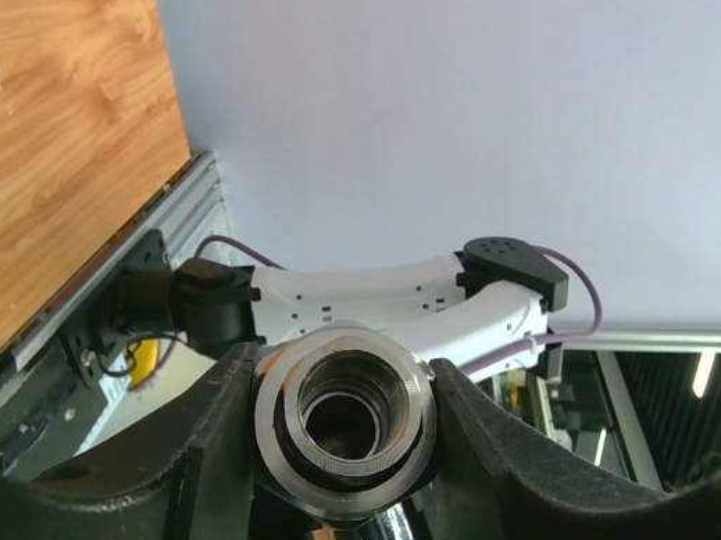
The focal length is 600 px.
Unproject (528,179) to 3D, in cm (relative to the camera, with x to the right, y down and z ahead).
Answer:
(22.2, -11.9, 80.1)

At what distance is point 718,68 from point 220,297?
24.55 inches

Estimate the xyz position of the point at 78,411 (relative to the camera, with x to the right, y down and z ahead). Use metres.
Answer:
(-0.250, 0.126, 0.520)

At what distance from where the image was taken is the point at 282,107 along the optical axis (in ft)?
2.60

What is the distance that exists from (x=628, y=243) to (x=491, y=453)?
829 millimetres

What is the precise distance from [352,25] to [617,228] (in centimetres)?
44.1

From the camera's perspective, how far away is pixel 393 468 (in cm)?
11.6

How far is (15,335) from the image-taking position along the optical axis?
0.45m

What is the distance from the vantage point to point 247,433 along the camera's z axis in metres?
0.11

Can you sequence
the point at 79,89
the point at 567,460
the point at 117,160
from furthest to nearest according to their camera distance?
the point at 117,160 > the point at 79,89 > the point at 567,460

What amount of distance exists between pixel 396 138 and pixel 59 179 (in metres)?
0.43

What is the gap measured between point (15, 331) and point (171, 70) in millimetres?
388

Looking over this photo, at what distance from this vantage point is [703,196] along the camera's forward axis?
2.564ft

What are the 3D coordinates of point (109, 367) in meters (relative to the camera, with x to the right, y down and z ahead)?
(-0.241, 0.093, 0.565)

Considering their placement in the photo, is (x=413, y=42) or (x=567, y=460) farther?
(x=413, y=42)

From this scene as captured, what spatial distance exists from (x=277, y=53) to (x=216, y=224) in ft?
0.81

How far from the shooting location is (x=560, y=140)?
769 millimetres

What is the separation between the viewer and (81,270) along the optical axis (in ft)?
1.77

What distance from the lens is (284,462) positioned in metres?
0.12

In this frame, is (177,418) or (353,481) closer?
(177,418)

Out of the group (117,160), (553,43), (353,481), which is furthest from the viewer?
(553,43)

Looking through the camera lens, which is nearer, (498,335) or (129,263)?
(498,335)

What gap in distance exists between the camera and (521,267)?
514 mm
